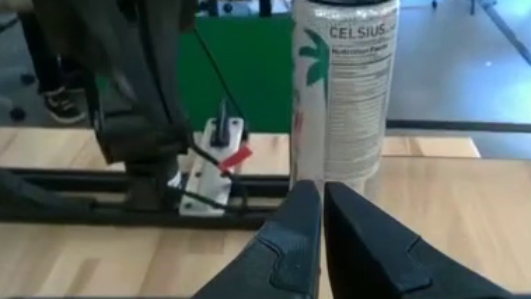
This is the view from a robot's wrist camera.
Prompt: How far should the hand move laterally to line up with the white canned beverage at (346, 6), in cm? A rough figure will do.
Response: Roughly 2 cm right.

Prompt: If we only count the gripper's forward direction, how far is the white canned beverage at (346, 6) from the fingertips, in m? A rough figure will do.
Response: Around 0.14 m to go.

